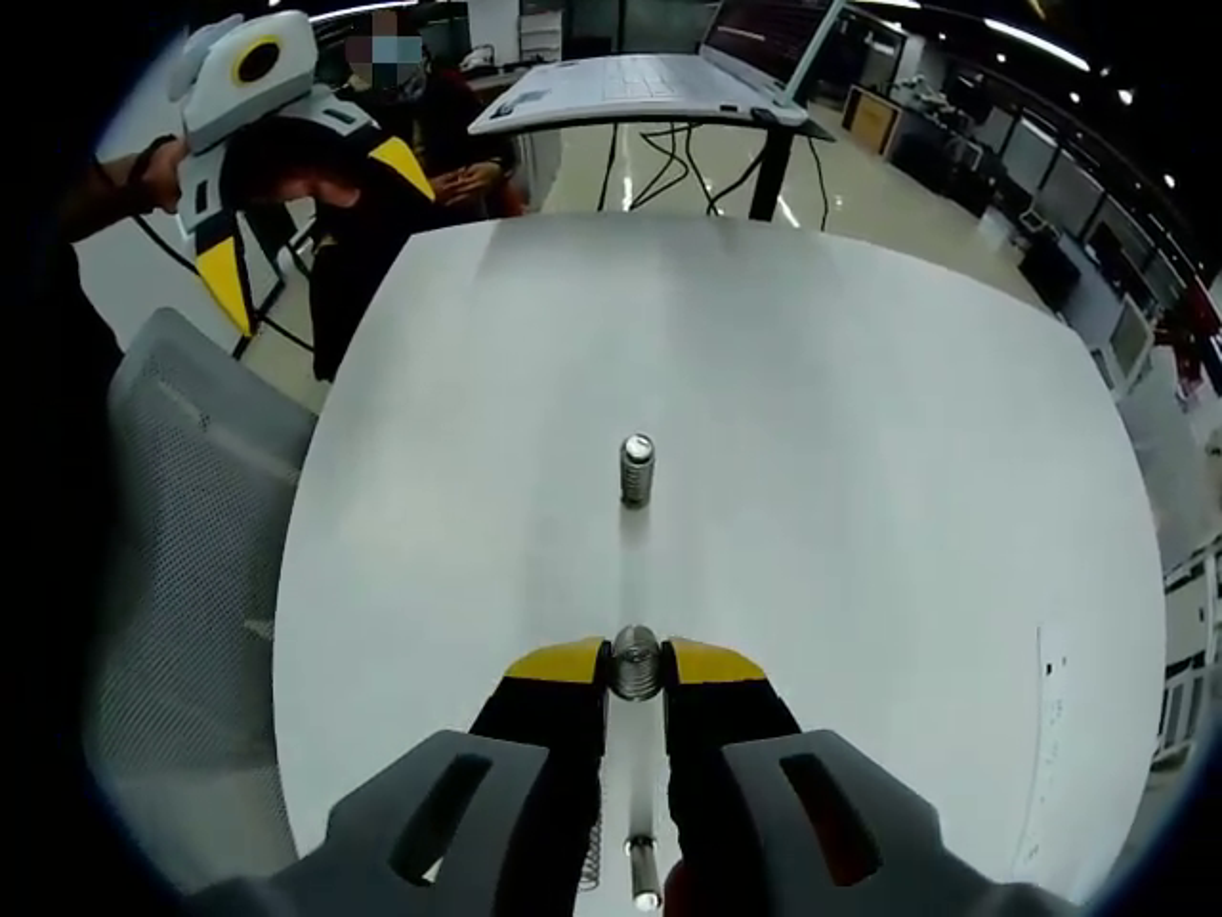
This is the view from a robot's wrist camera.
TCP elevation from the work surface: 6.9cm
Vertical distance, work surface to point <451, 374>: 0.0cm
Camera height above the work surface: 20.9cm
